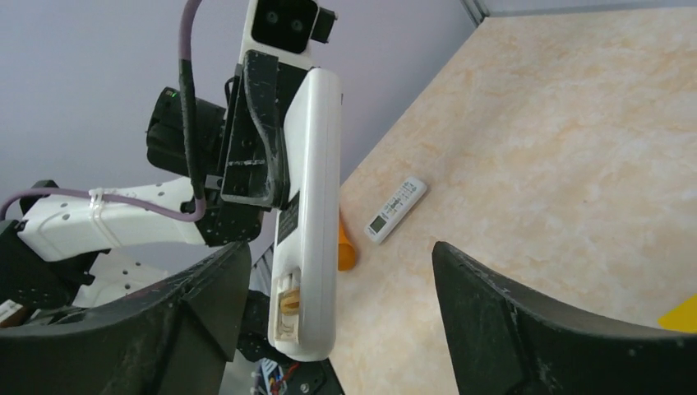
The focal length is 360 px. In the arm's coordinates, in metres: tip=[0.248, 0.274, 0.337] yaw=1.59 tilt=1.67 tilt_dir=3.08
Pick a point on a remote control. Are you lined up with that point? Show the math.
Remote control: pixel (310, 197)
Going straight down, the gripper lands at: (339, 248)
Gap right in the picture ~ 0.001 m
Gap up in the picture ~ 0.013 m
Picture right, in the arm's axes = (cos(yaw), sin(yaw)) = (cos(1.59), sin(1.59)) = (-0.019, 1.000)
Picture up, in the arm's axes = (-sin(yaw), cos(yaw)) = (-1.000, -0.019)
Move = gap right * picture right + gap up * picture up = 0.001 * (-0.019, 1.000) + 0.013 * (-1.000, -0.019) = (-0.013, 0.001) m
Goal = tip + move = (0.248, 0.274) + (-0.013, 0.001) = (0.235, 0.275) m
Length of the move = sqrt((-0.013)**2 + 0.001**2) = 0.013 m
Lined up (within 0.02 m)? 0.013 < 0.02, so yes
